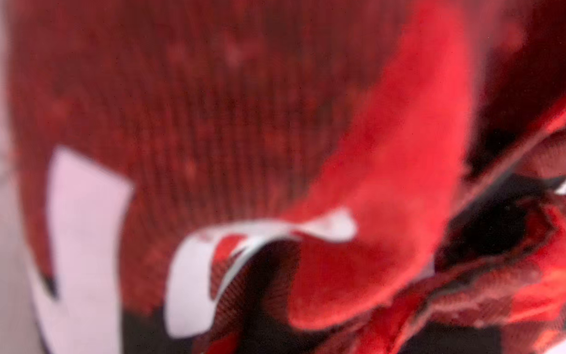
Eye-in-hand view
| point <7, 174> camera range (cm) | 3.6 |
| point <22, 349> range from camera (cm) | 4.4 |
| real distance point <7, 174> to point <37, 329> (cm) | 2.6 |
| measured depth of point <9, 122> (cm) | 3.5 |
